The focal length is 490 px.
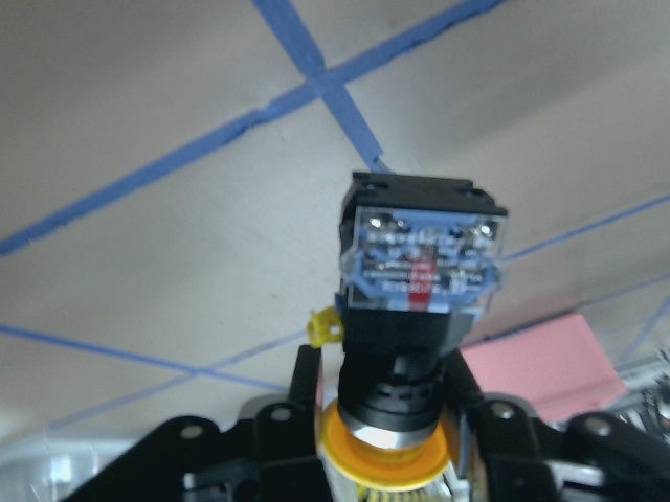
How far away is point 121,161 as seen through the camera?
19.3 cm

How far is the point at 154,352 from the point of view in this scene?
0.384 metres

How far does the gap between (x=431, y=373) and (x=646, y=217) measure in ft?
1.061

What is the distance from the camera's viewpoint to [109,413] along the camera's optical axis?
1.644 feet

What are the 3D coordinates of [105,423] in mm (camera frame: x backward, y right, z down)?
(-524, -256, 187)

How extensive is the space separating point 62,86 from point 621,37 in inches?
8.15

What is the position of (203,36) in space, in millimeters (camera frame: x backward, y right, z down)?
(-152, -44, -67)

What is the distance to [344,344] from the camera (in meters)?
0.118

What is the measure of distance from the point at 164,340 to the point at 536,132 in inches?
11.45

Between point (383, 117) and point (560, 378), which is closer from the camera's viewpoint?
point (383, 117)

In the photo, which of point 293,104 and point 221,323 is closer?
point 293,104

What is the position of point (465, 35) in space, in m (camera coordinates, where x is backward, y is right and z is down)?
(-0.177, 0.044, -0.078)

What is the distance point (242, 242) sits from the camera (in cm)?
26.8

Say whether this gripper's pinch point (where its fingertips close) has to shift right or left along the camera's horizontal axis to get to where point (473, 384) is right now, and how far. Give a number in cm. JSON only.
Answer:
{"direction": "right", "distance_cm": 2.2}

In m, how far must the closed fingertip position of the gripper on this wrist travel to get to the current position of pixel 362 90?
0.105

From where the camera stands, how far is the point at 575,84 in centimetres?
21.4

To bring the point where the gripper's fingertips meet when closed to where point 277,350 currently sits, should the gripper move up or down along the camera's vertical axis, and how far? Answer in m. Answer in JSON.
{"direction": "down", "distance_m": 0.055}

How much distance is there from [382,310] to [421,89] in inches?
4.60

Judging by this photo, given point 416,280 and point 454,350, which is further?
point 454,350

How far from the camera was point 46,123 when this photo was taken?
0.168 metres

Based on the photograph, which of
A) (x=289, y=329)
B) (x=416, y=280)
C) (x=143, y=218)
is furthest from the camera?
(x=289, y=329)

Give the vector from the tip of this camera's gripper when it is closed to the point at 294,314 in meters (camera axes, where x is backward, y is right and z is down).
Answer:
(-0.221, -0.049, 0.012)

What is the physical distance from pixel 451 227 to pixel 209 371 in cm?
40.0

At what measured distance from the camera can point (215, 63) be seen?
0.162m

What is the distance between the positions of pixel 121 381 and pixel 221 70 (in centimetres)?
34.5

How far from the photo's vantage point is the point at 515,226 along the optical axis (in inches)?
13.01

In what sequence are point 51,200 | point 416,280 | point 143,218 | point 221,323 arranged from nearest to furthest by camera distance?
point 416,280 < point 51,200 < point 143,218 < point 221,323
